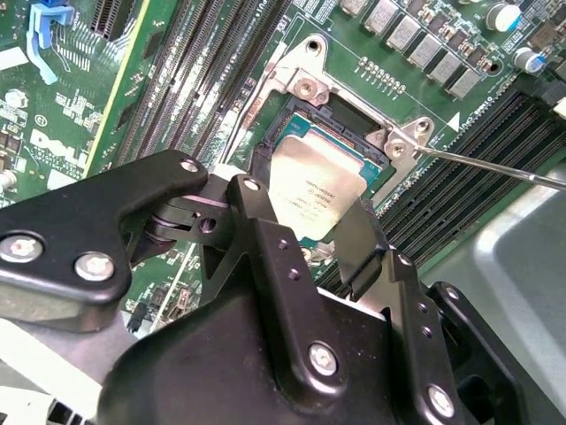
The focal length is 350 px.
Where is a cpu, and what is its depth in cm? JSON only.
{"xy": [314, 181], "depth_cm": 14.9}
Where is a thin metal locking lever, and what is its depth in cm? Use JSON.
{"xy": [495, 168], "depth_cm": 10.9}
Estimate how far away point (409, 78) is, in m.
0.135
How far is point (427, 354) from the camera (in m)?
0.079
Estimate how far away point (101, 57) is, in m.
0.135
